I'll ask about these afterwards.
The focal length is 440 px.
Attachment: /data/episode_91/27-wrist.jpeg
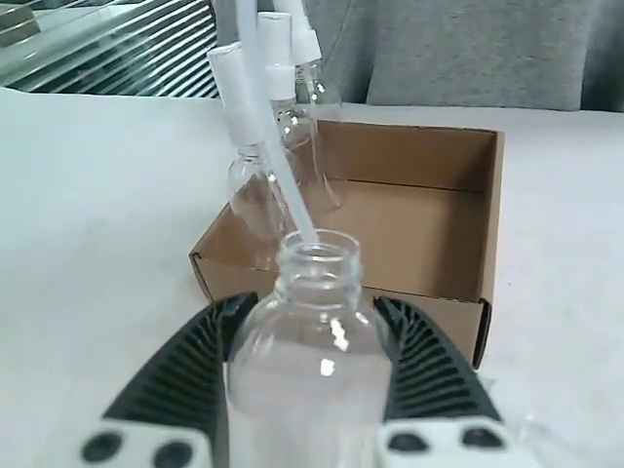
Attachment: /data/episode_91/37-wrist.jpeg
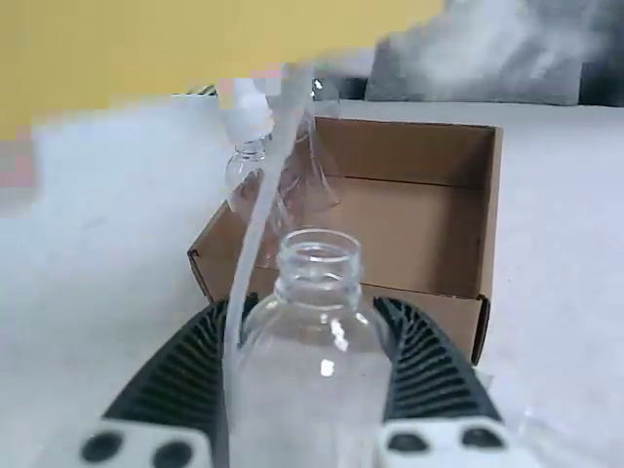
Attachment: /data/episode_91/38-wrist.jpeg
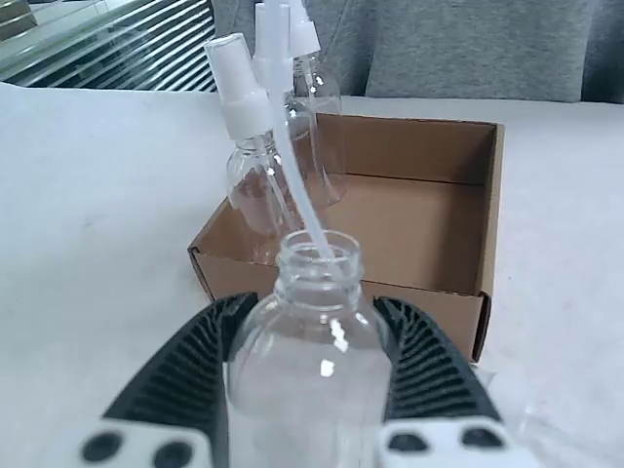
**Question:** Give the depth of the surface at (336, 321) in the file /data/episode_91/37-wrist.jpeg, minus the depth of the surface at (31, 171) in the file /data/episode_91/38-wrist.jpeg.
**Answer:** -299 mm.

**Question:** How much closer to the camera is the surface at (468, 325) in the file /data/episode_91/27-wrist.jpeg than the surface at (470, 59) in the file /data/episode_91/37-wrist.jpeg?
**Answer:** 200 mm.

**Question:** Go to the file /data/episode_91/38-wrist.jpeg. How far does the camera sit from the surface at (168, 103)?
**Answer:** 502 mm.

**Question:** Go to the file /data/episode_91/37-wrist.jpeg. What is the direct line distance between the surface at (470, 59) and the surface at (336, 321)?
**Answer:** 359 mm.

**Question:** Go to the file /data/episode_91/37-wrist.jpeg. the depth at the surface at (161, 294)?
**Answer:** 286 mm.

